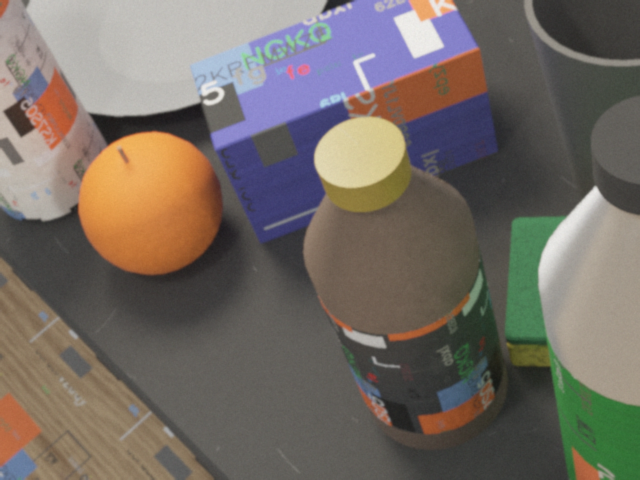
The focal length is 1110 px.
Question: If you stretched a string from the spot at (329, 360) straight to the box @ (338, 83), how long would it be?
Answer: Approximately 12.6 cm.

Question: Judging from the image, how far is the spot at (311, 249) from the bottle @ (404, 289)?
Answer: Approximately 3.9 cm.

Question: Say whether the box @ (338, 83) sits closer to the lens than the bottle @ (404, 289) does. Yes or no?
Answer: No.

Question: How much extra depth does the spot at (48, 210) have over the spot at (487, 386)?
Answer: Approximately 14.1 cm.

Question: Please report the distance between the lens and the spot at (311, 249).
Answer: Approximately 39.5 cm.

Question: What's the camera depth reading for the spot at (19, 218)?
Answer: Approximately 59.6 cm.

